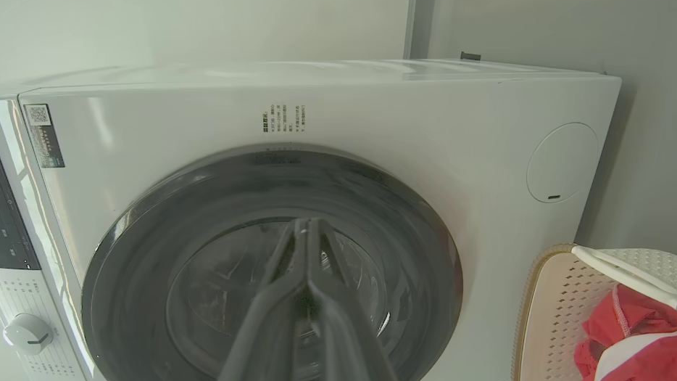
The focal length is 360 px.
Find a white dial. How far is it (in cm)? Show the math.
Pixel: (29, 334)
Edges: (13, 319), (42, 348)
Span in the image = sqrt((42 - 13)^2 + (348 - 319)^2) = 41 px
Actual span: about 5.7 cm
Distance = focal length * actual span / span in the image = 360 * 5.7 / 41 = 50.0 cm
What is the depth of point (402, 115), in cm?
42.0
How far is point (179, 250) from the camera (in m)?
0.433
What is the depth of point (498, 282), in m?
0.532
